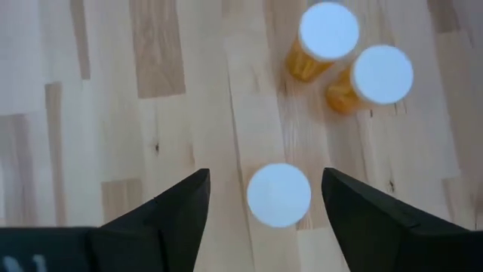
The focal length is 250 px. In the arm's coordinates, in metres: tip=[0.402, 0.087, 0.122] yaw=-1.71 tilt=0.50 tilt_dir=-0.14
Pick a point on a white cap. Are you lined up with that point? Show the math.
White cap: at (279, 186)
Spot straight below the gripper: (259, 177)
Gap right in the image: about 0.014 m
Gap up in the image: about -0.006 m
Image right, in the arm's axes = (cos(yaw), sin(yaw)) = (cos(-1.71), sin(-1.71)) = (-0.139, -0.990)
Image up, in the arm's axes = (-sin(yaw), cos(yaw)) = (0.990, -0.139)
Move = gap right * image right + gap up * image up = 0.014 * (-0.139, -0.990) + (-0.006) * (0.990, -0.139) = (-0.008, -0.013) m
New position = tip + move = (0.402, 0.087) + (-0.008, -0.013) = (0.394, 0.074) m
Distance to move = sqrt((-0.008)^2 + (-0.013)^2) = 0.015 m
Lined up (within 0.02 m)? 0.015 < 0.02, so yes
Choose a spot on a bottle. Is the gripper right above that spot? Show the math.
Bottle: at (326, 41)
Spot straight below the gripper: (259, 177)
Gap right in the image: about 0.050 m
Gap up in the image: about 0.100 m
Image right, in the arm's axes = (cos(yaw), sin(yaw)) = (cos(-1.71), sin(-1.71)) = (-0.139, -0.990)
Image up, in the arm's axes = (-sin(yaw), cos(yaw)) = (0.990, -0.139)
Move = gap right * image right + gap up * image up = 0.050 * (-0.139, -0.990) + 0.100 * (0.990, -0.139) = (0.092, -0.063) m
New position = tip + move = (0.402, 0.087) + (0.092, -0.063) = (0.494, 0.024) m
Distance to move = sqrt(0.092^2 + (-0.063)^2) = 0.112 m
Lined up (within 0.02 m)? 0.112 >= 0.02, so no
